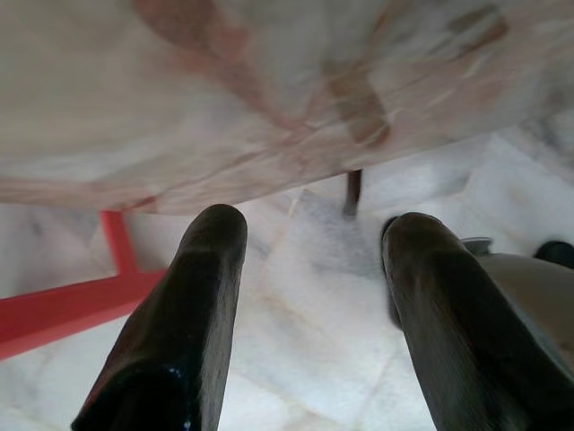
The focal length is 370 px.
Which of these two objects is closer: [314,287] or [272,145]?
[272,145]

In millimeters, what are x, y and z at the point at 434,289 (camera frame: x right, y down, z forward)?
(29, 15, 71)

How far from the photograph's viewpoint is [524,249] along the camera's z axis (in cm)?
62.2

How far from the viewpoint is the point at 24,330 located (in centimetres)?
39.6

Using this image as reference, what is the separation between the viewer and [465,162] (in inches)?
24.62

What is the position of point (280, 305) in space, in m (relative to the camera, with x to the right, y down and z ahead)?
(-0.016, 0.166, 0.668)

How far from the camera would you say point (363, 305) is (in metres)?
0.648

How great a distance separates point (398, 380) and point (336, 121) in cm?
58.9

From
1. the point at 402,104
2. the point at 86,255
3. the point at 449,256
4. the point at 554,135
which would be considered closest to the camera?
the point at 449,256

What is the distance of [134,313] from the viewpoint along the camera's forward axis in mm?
64

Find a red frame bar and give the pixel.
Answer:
(67, 306)

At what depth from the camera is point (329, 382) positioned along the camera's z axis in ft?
2.166

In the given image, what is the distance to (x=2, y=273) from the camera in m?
0.804

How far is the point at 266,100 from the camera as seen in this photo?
147 millimetres

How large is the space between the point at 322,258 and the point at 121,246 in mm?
338

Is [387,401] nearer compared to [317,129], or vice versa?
[317,129]

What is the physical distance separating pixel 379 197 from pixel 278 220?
185mm

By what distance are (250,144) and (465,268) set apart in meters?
0.149
